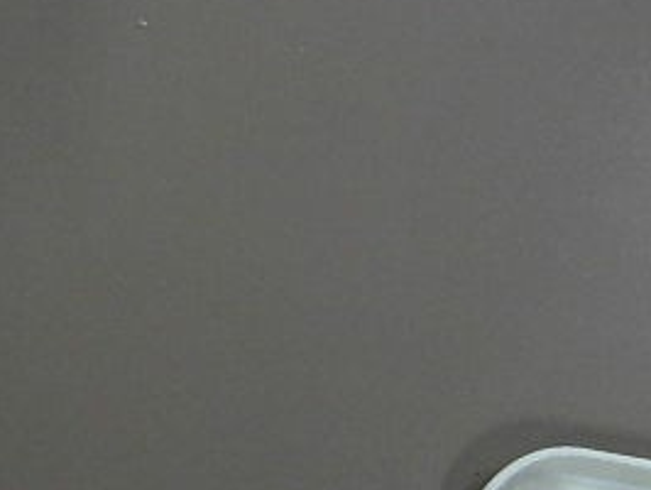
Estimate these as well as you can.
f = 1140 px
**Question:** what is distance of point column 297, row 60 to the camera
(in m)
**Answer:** 0.39 metres, roughly.

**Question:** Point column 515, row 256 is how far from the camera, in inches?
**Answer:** Roughly 15 inches from the viewpoint.

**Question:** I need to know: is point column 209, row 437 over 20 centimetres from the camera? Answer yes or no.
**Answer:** Yes

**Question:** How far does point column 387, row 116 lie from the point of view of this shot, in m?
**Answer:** It's about 0.39 metres away.

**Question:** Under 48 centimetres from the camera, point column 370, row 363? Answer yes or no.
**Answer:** Yes

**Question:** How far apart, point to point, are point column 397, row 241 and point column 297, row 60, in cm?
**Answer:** My estimate is 7 centimetres.

